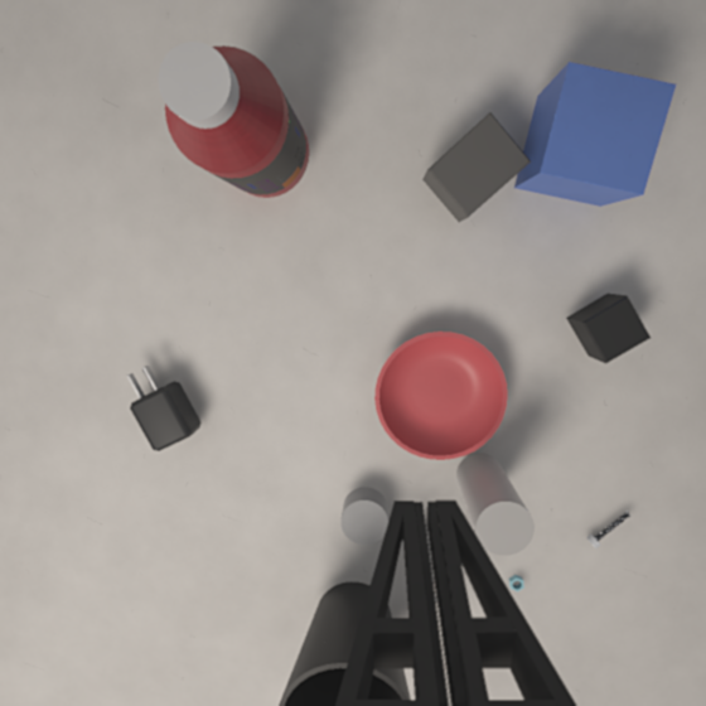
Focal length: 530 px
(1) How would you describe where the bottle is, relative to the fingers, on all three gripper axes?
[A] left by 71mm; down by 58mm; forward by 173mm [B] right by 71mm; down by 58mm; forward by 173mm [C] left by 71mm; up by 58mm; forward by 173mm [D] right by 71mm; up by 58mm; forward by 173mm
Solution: [C] left by 71mm; up by 58mm; forward by 173mm
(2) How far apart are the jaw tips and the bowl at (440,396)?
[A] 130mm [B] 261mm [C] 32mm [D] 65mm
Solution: [B] 261mm
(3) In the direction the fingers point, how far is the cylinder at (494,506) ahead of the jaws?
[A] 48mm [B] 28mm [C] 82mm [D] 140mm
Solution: [D] 140mm
